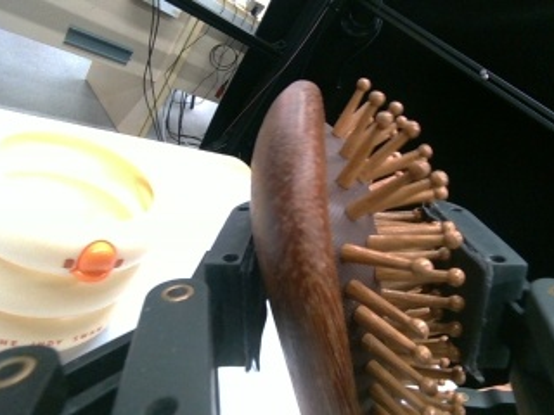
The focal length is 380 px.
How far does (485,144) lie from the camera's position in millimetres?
1032

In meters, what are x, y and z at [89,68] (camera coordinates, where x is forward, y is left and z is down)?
(1.892, 0.907, -0.677)

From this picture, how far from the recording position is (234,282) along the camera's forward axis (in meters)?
0.079

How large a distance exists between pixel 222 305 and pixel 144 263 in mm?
266

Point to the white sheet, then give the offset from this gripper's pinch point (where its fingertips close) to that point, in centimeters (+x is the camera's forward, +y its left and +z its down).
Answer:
[199,208], offset (32.6, 10.6, -0.6)

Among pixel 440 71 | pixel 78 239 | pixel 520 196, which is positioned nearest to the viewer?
pixel 78 239

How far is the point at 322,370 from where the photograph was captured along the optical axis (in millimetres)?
67

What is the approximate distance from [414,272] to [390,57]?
1346mm

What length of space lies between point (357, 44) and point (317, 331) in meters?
1.460

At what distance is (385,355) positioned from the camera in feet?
0.254

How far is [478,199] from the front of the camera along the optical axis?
1.051 meters

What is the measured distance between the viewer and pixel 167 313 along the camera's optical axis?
66mm

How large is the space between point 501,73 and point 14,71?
5.981 feet

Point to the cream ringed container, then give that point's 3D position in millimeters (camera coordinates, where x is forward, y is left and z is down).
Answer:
(33, 251), at (177, 109, 20)

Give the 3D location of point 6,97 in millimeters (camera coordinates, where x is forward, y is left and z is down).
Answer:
(1468, 1000, -408)

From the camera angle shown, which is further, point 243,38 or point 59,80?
point 59,80

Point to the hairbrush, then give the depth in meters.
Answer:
(300,260), 0.067 meters

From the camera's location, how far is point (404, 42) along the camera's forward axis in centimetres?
122.5

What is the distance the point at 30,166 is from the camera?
0.682 ft
